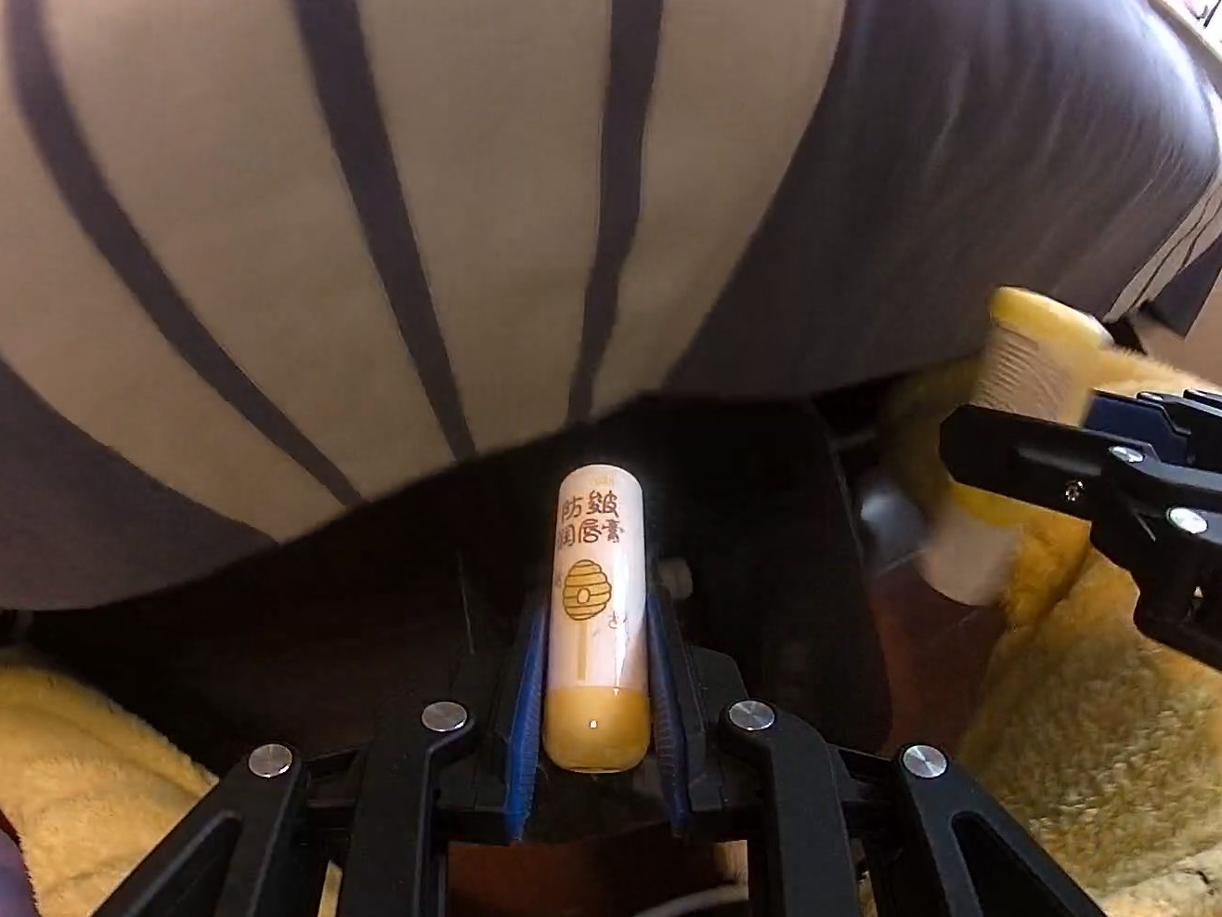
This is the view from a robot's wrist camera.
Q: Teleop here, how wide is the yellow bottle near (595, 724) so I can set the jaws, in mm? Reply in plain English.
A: Around 18mm, I'd say.
